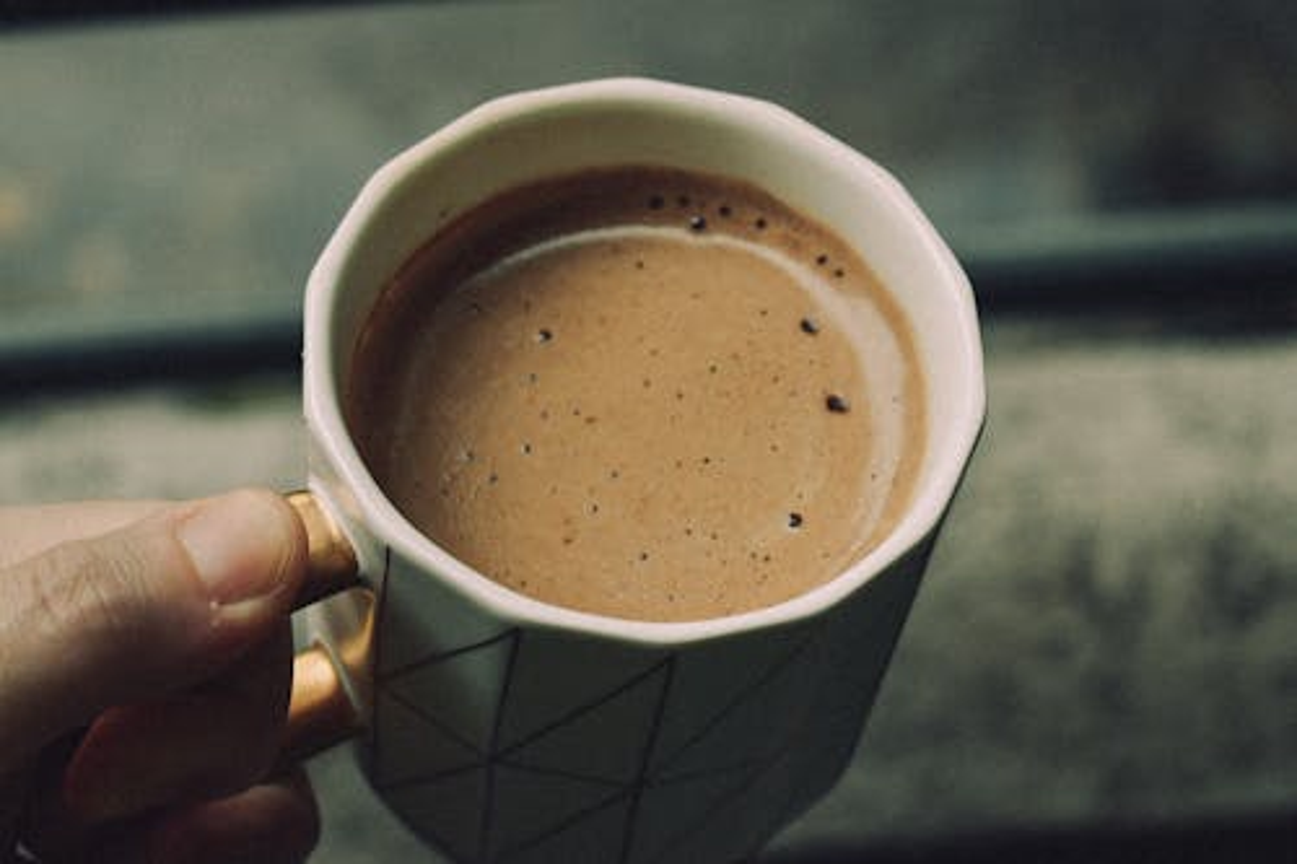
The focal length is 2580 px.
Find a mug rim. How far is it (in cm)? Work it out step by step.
Pixel: (574, 618)
Endpoints: (304, 328), (984, 406)
Size in the image = sqrt((984 - 304)**2 + (406 - 328)**2) = 684 px
Real size ~ 8.1 cm
Distance = focal length * real size / size in the image = 2580 * 8.1 / 684 = 30.6 cm
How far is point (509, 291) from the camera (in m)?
0.363
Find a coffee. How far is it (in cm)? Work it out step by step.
Pixel: (642, 395)
Endpoints: (351, 369), (922, 426)
Size in the image = sqrt((922 - 351)**2 + (426 - 369)**2) = 574 px
Real size ~ 7.7 cm
Distance = focal length * real size / size in the image = 2580 * 7.7 / 574 = 34.6 cm
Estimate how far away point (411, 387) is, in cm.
35.1
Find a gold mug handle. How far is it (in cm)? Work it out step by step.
Pixel: (317, 662)
Endpoints: (315, 496), (315, 753)
Size in the image = 753 - 496 = 257 px
Real size ~ 3.3 cm
Distance = focal length * real size / size in the image = 2580 * 3.3 / 257 = 33.1 cm
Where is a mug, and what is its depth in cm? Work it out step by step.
Pixel: (584, 681)
Endpoints: (538, 860), (701, 89)
Size in the image = sqrt((701 - 538)**2 + (860 - 89)**2) = 788 px
Real size ~ 9.7 cm
Distance = focal length * real size / size in the image = 2580 * 9.7 / 788 = 31.8 cm
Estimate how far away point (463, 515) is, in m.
0.333
